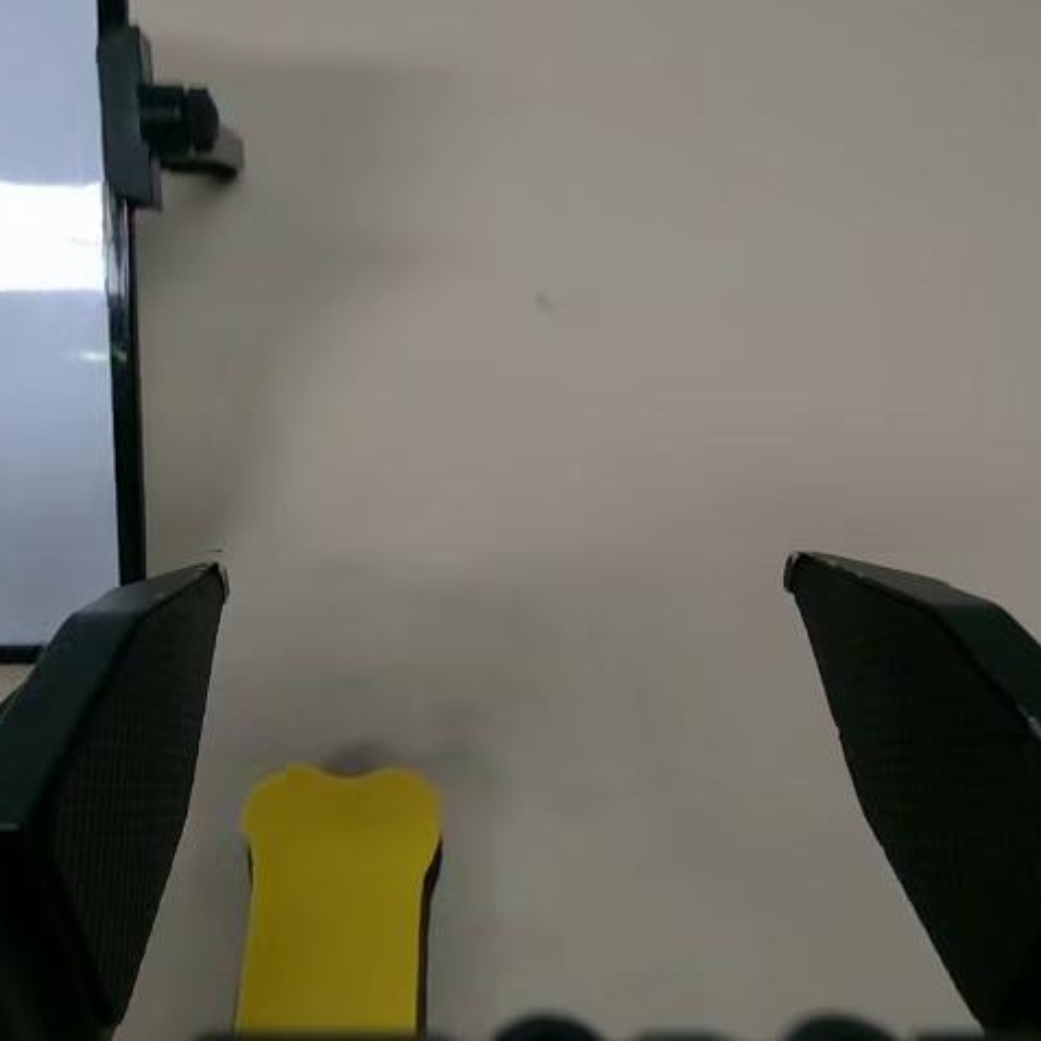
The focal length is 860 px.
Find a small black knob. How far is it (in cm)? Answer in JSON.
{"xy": [175, 125], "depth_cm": 15.1}
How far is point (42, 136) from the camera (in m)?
0.157
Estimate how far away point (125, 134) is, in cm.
14.9
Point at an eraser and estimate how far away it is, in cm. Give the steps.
Position in the image: (341, 900)
Edge pixels: (250, 900), (431, 908)
Apparent size = sqrt((431 - 250)**2 + (908 - 900)**2) = 181 px
Actual size ~ 3.1 cm
Depth = focal length * actual size / apparent size = 860 * 3.1 / 181 = 14.7 cm
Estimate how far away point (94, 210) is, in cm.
15.8
